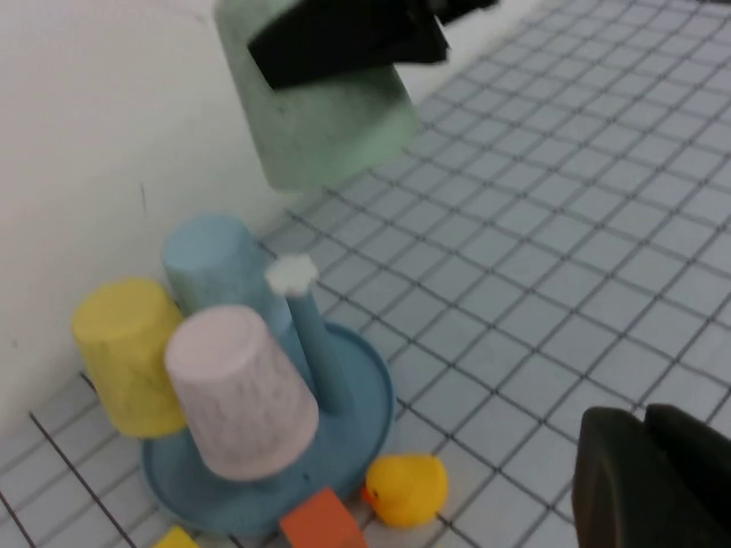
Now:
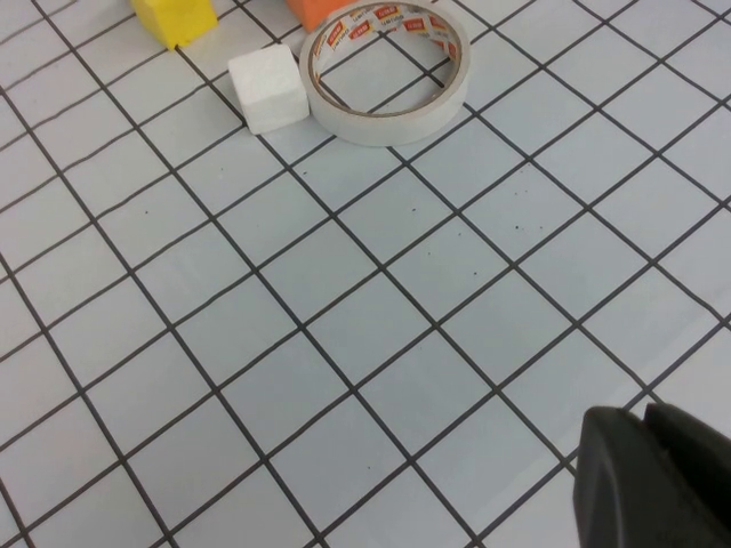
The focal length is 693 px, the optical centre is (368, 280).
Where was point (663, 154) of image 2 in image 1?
out of view
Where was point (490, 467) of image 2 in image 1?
out of view
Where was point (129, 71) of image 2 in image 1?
out of view
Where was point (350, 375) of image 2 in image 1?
out of view
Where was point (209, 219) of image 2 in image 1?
out of view
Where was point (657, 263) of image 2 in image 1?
out of view
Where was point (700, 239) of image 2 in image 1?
out of view
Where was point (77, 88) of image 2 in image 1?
out of view
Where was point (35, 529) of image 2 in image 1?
out of view
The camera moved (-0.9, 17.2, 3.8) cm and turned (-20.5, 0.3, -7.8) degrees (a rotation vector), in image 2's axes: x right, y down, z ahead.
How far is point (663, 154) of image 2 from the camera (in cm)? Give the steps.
Match in image 1: out of view, so can't triangulate
Depth ≈ 35.4 cm
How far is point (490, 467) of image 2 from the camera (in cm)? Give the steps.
Match in image 1: out of view, so can't triangulate
Depth ≈ 28.9 cm
